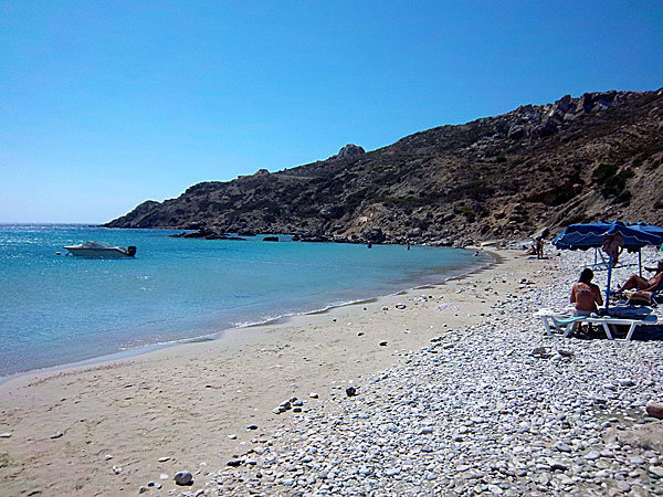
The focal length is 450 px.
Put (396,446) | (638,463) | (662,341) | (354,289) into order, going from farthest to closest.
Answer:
(354,289), (662,341), (396,446), (638,463)

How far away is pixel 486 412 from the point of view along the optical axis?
578cm

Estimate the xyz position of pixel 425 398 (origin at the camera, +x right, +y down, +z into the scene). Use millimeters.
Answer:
(1387, 2199, 6578)

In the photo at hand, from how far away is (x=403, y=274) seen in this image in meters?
31.8

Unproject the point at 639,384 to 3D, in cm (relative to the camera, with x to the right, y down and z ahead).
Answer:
(421, 187, 613)

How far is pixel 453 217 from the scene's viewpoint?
78938 mm

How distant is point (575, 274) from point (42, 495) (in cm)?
2602

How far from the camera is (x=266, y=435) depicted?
6.09 m

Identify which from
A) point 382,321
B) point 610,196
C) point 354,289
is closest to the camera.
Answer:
point 382,321

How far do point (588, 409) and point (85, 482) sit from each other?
6.07m

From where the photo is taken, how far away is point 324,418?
21.1 feet

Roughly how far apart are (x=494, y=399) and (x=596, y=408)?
3.97 feet

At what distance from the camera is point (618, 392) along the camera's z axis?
19.5 feet

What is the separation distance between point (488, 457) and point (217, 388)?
5.21 m

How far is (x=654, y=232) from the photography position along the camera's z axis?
11.9 m

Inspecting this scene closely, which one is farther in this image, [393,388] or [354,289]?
[354,289]

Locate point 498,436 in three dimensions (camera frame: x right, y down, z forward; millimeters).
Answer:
(1914, 2154, 5121)

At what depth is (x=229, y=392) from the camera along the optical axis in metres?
8.02

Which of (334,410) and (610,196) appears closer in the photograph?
(334,410)

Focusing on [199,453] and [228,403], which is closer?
[199,453]

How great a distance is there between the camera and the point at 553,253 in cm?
4484

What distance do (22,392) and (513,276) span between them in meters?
24.6

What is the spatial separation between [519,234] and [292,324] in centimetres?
5746
